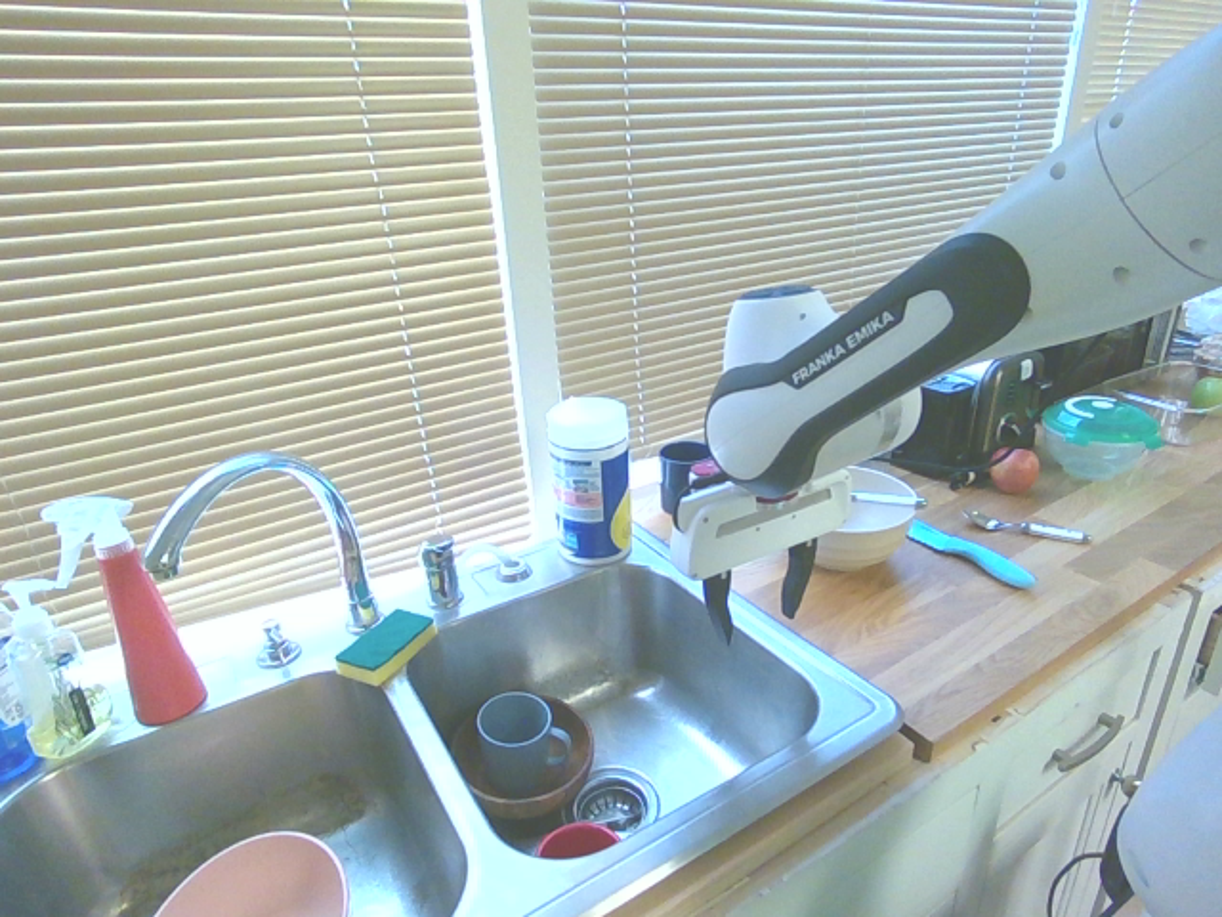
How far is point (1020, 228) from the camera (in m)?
0.394
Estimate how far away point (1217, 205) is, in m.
0.338
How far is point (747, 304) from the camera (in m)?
0.622
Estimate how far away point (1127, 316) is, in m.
0.397
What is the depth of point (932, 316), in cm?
41.9
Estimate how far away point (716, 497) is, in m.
0.679
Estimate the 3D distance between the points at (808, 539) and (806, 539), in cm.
0.3
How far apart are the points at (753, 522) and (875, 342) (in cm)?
28.9
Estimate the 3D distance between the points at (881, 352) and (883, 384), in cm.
1.9
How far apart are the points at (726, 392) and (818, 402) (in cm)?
7.8
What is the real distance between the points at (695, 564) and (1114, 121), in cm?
44.2
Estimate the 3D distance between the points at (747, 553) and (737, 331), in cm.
21.3
